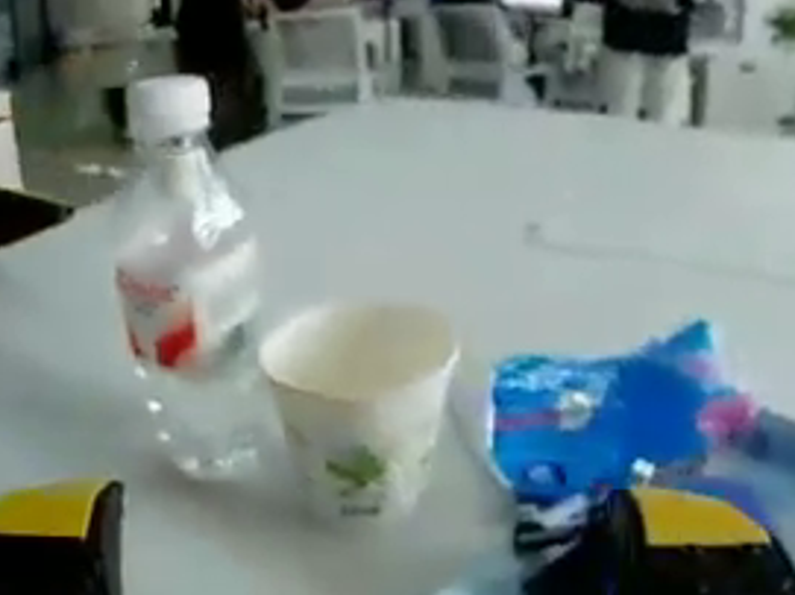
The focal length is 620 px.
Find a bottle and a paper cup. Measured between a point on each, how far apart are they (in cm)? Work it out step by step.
Bottle: at (186, 238), depth: about 22.7 cm
Paper cup: at (356, 370), depth: about 25.9 cm
Gap in the image plane: about 8.5 cm
Depth gap = 25.9 - 22.7 = 3.2 cm
Total distance = sqrt(gap in the image plane^2 + depth gap^2) = sqrt(8.5^2 + 3.2^2) = 9.1 cm
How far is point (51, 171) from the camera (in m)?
3.483
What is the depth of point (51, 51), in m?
4.228
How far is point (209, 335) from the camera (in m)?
0.237
